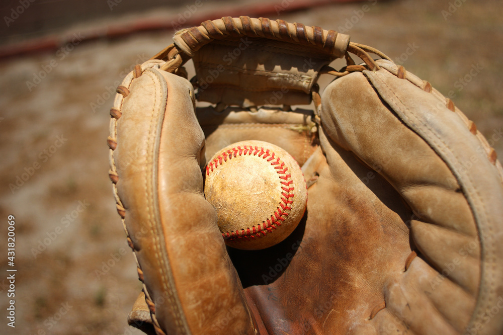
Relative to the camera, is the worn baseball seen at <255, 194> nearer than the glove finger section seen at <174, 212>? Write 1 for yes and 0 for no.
0

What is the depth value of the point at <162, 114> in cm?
22.3

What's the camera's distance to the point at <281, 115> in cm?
31.4

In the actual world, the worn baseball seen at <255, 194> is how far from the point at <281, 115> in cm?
10.2

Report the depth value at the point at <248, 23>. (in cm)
25.7

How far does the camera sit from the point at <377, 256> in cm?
24.7

